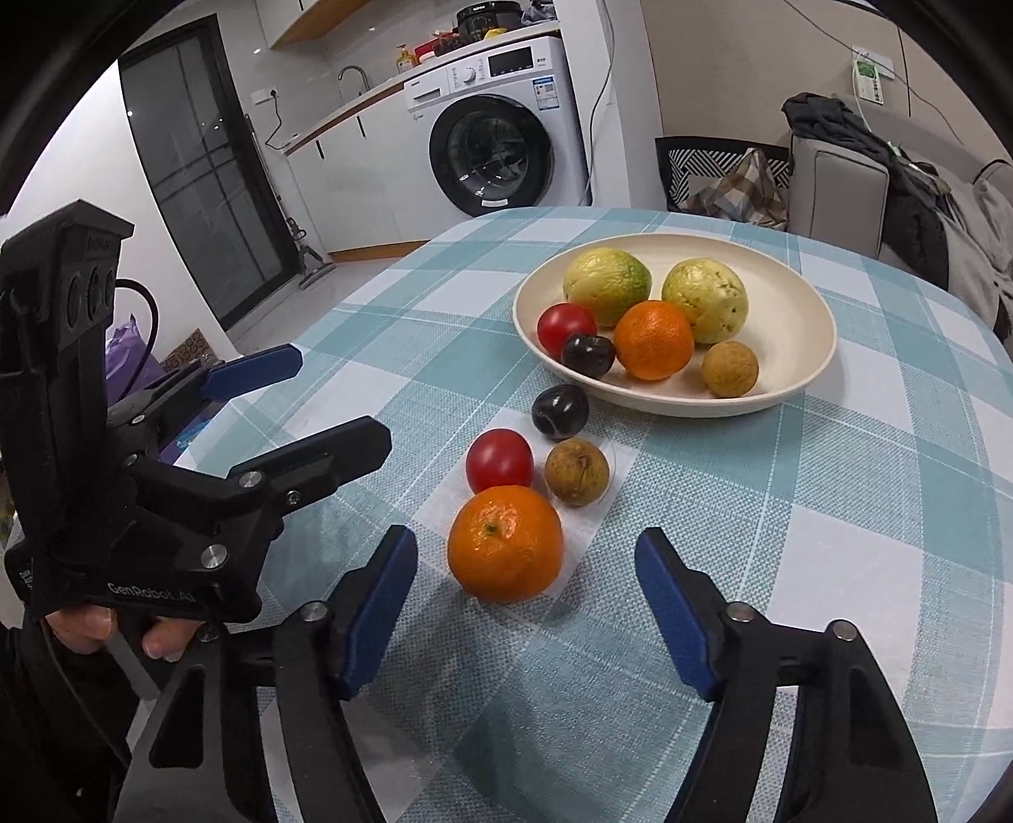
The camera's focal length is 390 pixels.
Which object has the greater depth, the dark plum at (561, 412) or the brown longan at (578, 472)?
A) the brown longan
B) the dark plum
B
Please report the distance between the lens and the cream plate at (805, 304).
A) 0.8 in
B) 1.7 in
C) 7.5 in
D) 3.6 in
C
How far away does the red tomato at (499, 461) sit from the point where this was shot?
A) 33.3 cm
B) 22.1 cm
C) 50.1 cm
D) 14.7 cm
D
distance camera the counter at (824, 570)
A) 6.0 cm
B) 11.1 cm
B
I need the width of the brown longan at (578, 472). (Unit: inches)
1.0 in
